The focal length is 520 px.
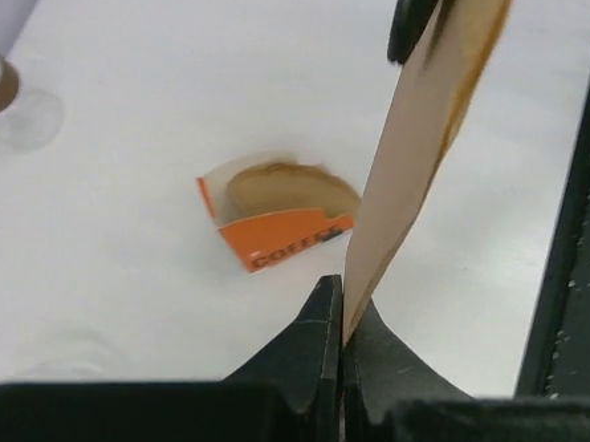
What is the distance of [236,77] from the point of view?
0.65 metres

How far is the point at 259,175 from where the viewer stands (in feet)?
1.64

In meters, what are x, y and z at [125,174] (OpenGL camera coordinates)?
(-0.199, 0.055, -0.629)

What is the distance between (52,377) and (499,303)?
483mm

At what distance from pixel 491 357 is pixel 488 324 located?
0.03 metres

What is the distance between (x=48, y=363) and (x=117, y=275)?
11.6cm

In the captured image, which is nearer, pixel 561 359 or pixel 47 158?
pixel 561 359

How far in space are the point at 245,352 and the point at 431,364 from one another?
7.61 inches

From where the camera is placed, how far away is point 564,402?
32 mm

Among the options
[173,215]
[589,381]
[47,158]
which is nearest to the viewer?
[589,381]

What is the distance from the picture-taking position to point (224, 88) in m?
0.65

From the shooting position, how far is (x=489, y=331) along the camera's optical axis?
524 millimetres

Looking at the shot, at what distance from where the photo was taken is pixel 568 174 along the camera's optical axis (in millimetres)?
560

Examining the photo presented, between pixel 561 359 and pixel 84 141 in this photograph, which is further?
pixel 84 141

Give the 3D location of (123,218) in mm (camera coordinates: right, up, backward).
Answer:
(-196, 3, -614)

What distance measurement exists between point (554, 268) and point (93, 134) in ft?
1.83

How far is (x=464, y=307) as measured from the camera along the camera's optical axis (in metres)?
0.53

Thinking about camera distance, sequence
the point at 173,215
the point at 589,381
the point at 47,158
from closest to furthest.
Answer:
the point at 589,381 → the point at 173,215 → the point at 47,158

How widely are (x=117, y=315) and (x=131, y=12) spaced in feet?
1.28

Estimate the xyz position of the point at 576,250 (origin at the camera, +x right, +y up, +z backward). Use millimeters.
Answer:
(303, -31, -533)

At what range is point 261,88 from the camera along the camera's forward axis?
638 mm

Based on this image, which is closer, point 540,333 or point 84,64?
point 540,333

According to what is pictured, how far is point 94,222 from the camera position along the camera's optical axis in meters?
0.62
